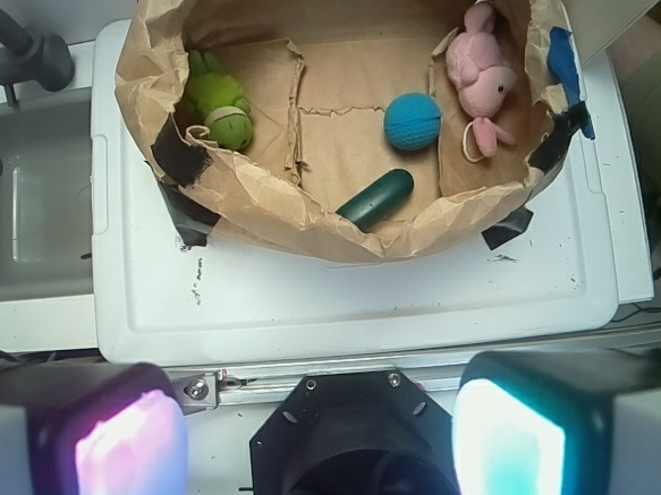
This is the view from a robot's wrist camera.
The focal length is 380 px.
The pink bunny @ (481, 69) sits 27.2 centimetres from the camera.
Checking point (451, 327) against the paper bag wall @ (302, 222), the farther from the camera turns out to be point (451, 327).
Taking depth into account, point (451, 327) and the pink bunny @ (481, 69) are 19.1 centimetres apart.
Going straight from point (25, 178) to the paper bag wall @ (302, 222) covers 33.9 centimetres.
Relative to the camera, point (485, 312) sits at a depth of 28.5 centimetres.
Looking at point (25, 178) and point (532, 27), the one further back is point (25, 178).
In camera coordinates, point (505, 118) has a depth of 28.4 centimetres.
